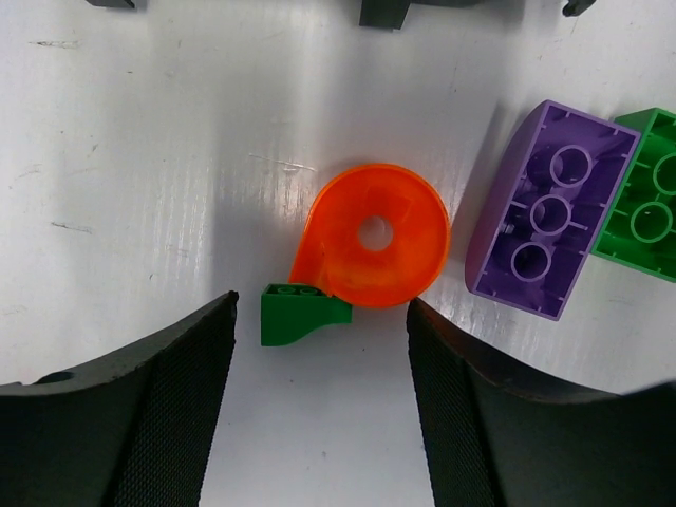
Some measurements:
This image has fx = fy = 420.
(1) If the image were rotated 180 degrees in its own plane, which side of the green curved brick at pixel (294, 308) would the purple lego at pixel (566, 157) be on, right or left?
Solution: Left
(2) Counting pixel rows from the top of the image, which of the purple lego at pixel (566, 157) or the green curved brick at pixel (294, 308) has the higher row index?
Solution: The green curved brick
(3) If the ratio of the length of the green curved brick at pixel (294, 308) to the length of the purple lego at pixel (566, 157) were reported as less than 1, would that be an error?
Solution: No
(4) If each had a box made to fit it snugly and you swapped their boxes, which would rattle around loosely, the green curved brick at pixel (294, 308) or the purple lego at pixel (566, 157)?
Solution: The green curved brick
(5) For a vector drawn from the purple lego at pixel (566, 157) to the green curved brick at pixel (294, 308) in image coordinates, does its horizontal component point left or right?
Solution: Left
